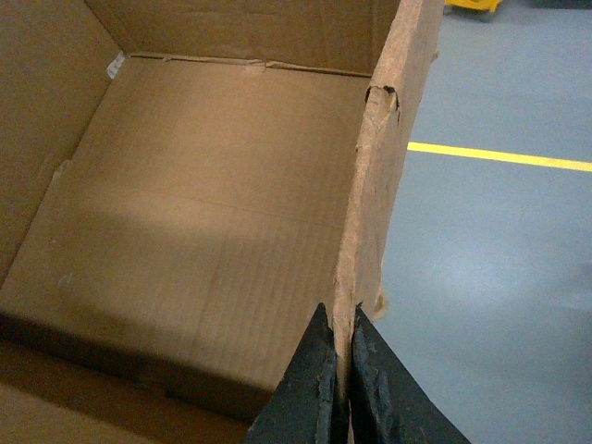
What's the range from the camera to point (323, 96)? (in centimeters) 31.5 cm
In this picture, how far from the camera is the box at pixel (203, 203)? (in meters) 0.303 m
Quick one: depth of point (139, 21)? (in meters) 0.328 m
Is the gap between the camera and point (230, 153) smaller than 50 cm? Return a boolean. true
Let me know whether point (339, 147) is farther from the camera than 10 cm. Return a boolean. true
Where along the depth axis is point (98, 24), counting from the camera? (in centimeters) 34.0 cm
